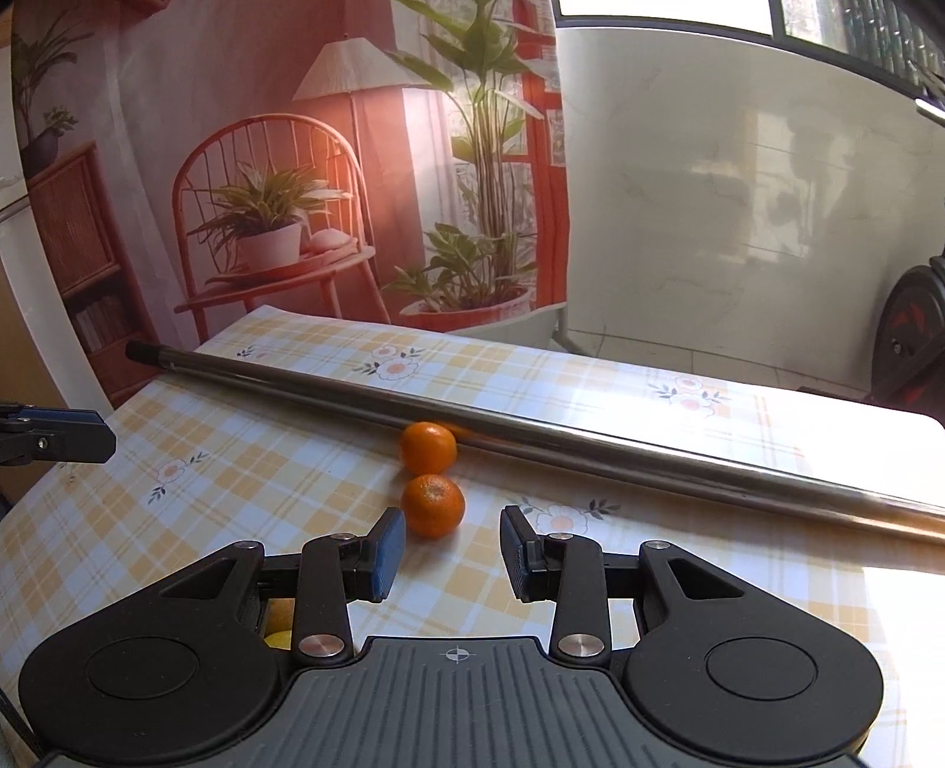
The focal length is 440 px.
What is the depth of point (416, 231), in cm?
93.1
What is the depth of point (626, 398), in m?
0.349
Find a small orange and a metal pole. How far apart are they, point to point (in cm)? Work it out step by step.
Small orange: pixel (431, 500), depth ≈ 24.8 cm
Metal pole: pixel (598, 454), depth ≈ 26.8 cm
Gap in the image plane ≈ 10.7 cm
Depth gap = 26.8 - 24.8 = 2.0 cm
Straight-line distance = √(gap in the image plane² + depth gap²) = √(10.7² + 2.0²) = 10.9 cm
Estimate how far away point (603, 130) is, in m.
0.982
